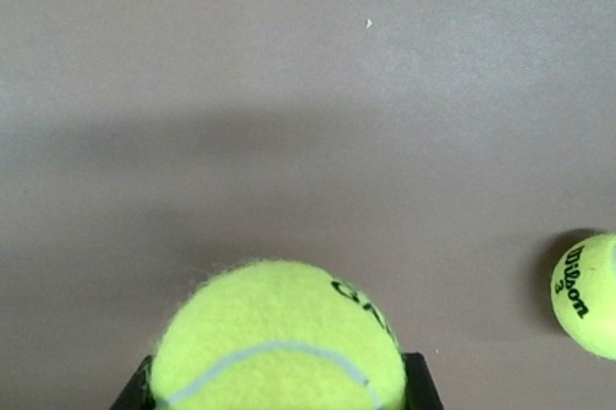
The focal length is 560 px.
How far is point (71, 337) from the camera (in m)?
0.363
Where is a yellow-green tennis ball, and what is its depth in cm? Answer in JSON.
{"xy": [277, 370], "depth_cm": 11.5}
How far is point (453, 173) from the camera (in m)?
0.336
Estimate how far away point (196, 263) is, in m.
0.352
